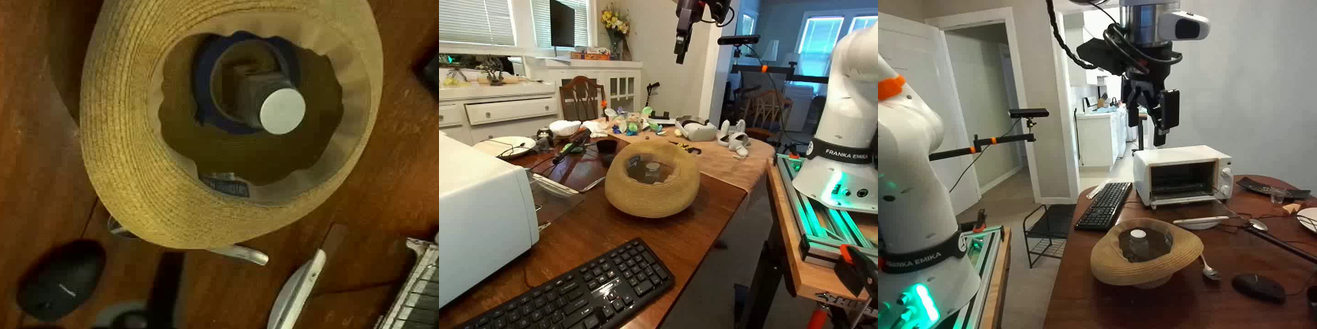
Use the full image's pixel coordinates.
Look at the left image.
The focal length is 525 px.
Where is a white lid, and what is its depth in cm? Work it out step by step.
Pixel: (282, 111)
Endpoints: (261, 121), (305, 101)
Apparent size = sqrt((305 - 261)**2 + (121 - 101)**2) = 48 px
Real size ~ 4.2 cm
Distance from the camera = focal length * real size / apparent size = 525 * 4.2 / 48 = 45.9 cm
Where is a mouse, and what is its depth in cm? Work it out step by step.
Pixel: (62, 281)
Endpoints: (25, 313), (101, 245)
Apparent size = sqrt((101 - 25)**2 + (313 - 245)**2) = 102 px
Real size ~ 10.8 cm
Distance from the camera = focal length * real size / apparent size = 525 * 10.8 / 102 = 55.6 cm
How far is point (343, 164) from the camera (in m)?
0.499
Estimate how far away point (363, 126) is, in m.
0.497
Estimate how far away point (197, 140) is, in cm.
55.4
